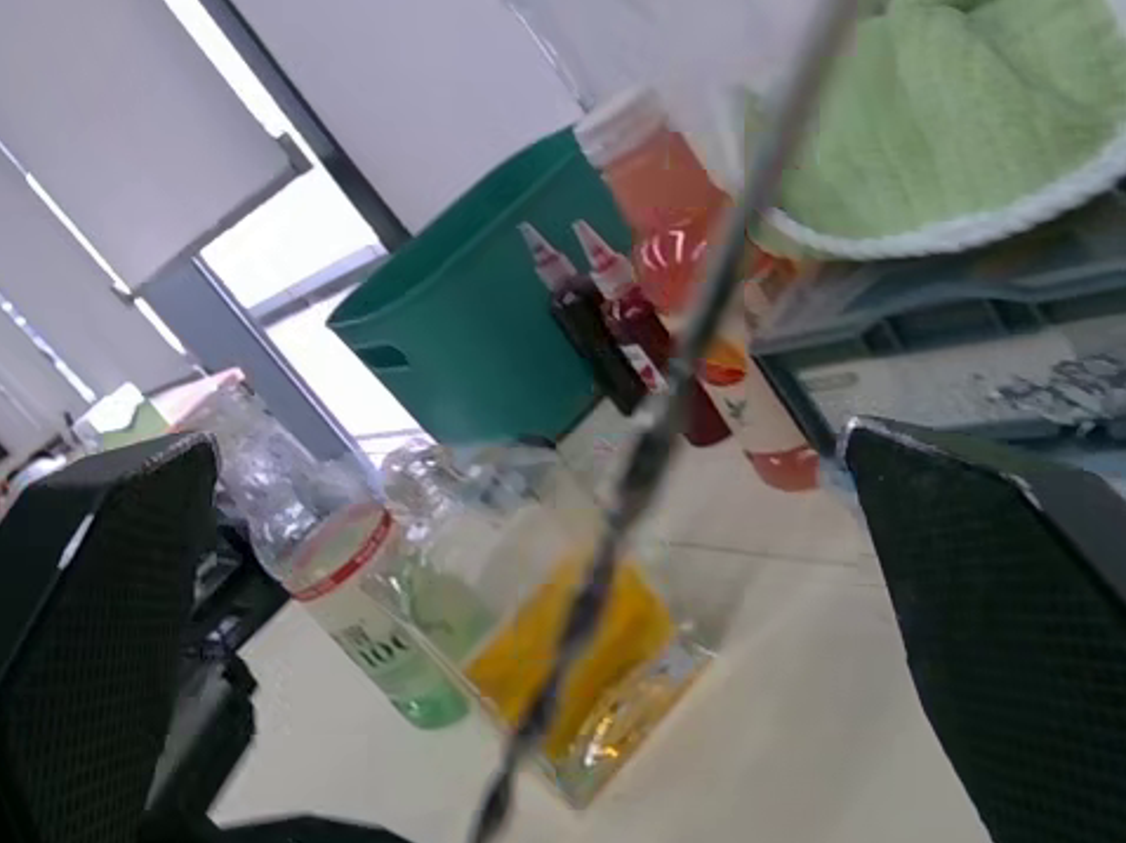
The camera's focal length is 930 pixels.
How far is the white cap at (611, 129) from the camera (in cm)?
38.4
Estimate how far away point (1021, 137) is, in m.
0.28
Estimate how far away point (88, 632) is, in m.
0.07
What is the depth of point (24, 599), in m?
0.06
